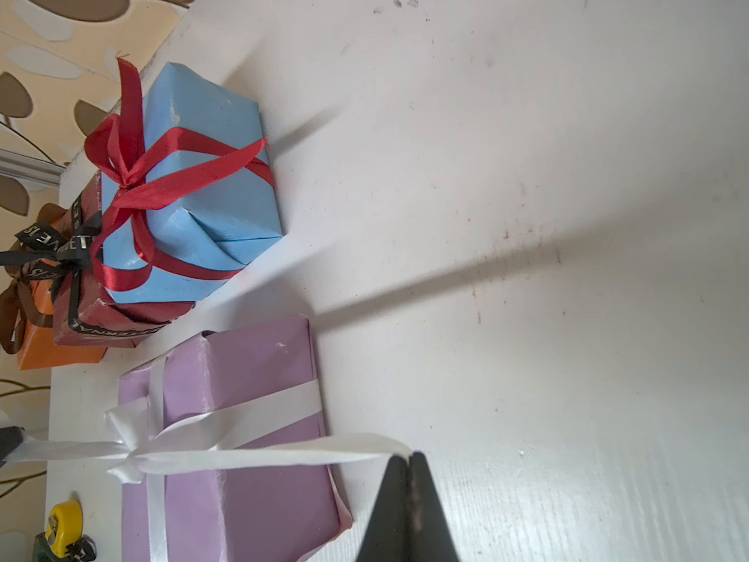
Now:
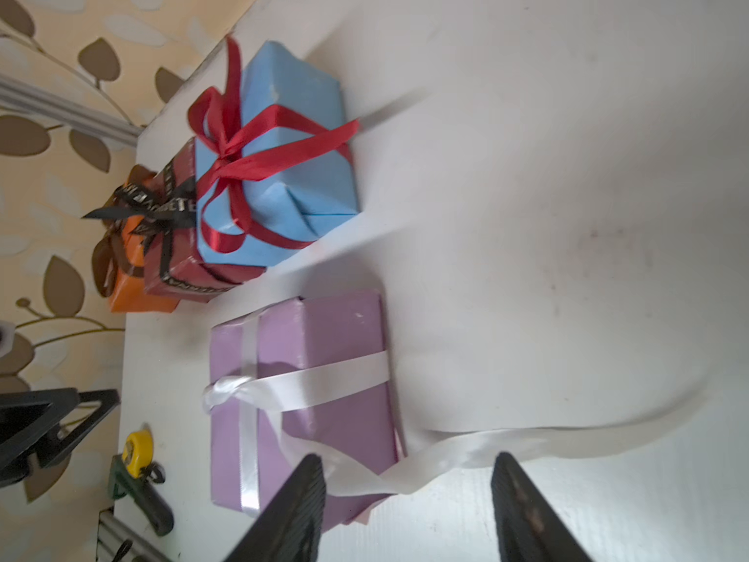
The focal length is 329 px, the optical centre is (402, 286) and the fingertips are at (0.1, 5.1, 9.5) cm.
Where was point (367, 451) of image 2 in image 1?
[294, 495]
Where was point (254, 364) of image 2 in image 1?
[161, 412]
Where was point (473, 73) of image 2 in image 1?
[386, 85]
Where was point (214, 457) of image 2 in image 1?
[125, 527]
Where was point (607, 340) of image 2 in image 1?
[529, 344]
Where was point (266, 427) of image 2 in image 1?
[173, 484]
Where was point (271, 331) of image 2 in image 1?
[177, 373]
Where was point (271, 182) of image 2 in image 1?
[173, 208]
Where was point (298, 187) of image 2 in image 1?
[205, 212]
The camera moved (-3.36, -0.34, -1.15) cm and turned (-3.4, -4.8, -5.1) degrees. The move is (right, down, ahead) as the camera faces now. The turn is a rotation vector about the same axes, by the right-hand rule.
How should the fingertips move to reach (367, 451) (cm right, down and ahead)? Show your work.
Same point in image 1: (294, 495)
Lens distortion: small
With the camera's turn undone = (294, 495) rotated by (3.4, 4.8, 5.1) degrees = (311, 455)
Disparity in x = 311 - 367 = -56 px
Pixels from centre = 311 - 402 = -91 px
Depth = (focal length * move right - pixels from centre * move ahead) / disparity = (329 * (-3.36) - (-91) * (-1.15)) / (-56) = (-1105.44 - 104.65) / (-56) = -1210.09 / (-56) = 21.6 cm
Right of the camera ~ -2.3 cm
Down from the camera ~ 10.2 cm
From the fingertips = (right, down, depth) - fingertips = (-2.3, 10.2, 21.6) - (0.1, 5.1, 9.5) = (-2.4, 5.1, 12.1) cm
Would the fingertips close on that exact spot? no
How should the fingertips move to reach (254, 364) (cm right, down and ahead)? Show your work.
Same point in image 1: (161, 412)
Lens distortion: small
With the camera's turn undone = (161, 412) rotated by (3.4, 4.8, 5.1) degrees = (196, 365)
Disparity in x = 196 - 254 = -58 px
Pixels from centre = 196 - 402 = -206 px
Depth = (focal length * move right - pixels from centre * move ahead) / disparity = (329 * (-3.36) - (-206) * (-1.15)) / (-58) = (-1105.44 - 236.9) / (-58) = -1342.34 / (-58) = 23.1 cm
Right of the camera ~ -10.4 cm
Down from the camera ~ 5.2 cm
From the fingertips = (right, down, depth) - fingertips = (-10.4, 5.2, 23.1) - (0.1, 5.1, 9.5) = (-10.5, 0.1, 13.6) cm
Would the fingertips close on that exact spot? no
